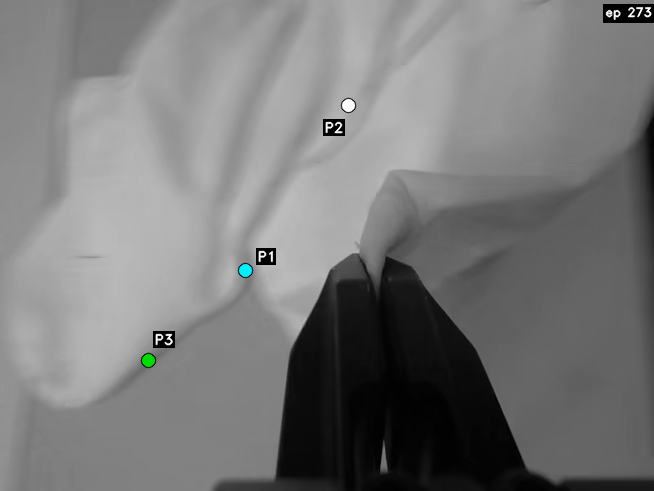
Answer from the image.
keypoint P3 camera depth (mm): 256
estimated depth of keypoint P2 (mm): 195
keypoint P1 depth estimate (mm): 230
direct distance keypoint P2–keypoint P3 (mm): 199
